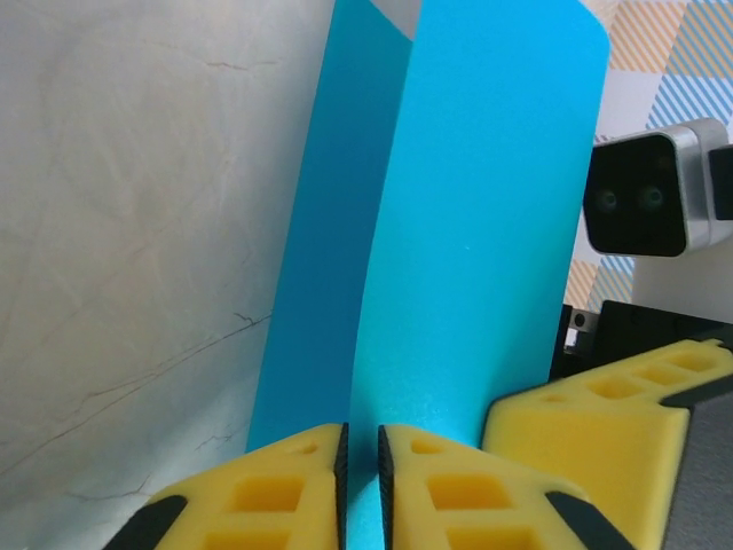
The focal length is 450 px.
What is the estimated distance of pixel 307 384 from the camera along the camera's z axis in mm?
104

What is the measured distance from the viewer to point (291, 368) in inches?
4.17

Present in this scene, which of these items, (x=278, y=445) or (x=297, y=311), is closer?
(x=278, y=445)

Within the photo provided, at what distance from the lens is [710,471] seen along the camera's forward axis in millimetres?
92

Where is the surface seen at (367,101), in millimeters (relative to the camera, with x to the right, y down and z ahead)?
(1, -37, 94)

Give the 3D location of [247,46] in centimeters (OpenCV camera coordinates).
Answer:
(-2.0, -4.0, 7.8)

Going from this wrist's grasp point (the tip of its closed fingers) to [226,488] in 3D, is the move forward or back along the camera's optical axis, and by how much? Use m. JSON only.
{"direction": "back", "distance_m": 0.028}

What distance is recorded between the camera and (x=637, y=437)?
8.9 centimetres

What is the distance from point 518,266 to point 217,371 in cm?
7.6

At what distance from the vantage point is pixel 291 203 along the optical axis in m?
0.10

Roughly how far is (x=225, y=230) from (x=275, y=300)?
0.086 feet

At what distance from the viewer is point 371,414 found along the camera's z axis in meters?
0.09

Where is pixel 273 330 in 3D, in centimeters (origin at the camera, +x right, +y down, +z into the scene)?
(-2.1, 1.3, 10.9)

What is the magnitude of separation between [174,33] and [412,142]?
0.05m

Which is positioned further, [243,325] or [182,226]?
[243,325]

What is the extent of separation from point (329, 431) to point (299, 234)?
0.04 metres

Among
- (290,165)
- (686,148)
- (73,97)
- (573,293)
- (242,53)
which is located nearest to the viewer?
(73,97)

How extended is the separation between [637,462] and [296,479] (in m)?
0.07

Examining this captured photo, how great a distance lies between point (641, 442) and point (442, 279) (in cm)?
5.1

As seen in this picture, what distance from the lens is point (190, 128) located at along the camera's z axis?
7.3cm

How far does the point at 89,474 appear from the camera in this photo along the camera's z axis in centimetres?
7.6

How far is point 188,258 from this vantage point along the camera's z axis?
0.08 metres

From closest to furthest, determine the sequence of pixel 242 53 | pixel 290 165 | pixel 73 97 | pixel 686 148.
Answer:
pixel 73 97 → pixel 242 53 → pixel 290 165 → pixel 686 148

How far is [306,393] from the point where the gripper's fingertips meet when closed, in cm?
1.9

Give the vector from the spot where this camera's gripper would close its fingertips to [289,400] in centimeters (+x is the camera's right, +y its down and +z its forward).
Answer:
(-1.8, -0.6, 1.4)

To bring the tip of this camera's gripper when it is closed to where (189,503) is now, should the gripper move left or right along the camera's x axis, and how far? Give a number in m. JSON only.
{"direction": "left", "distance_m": 0.024}
